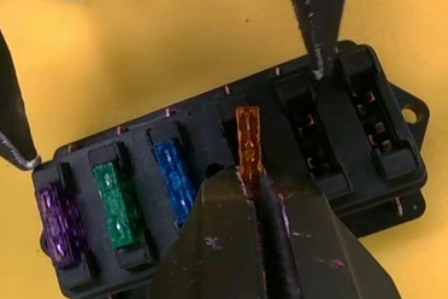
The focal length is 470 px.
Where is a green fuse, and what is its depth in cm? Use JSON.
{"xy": [124, 216], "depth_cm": 11.2}
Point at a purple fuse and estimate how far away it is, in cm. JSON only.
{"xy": [62, 230], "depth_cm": 11.4}
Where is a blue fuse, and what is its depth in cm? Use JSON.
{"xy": [169, 156], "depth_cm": 11.3}
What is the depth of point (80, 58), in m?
0.149
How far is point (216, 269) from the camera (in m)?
0.063
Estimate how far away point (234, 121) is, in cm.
11.4
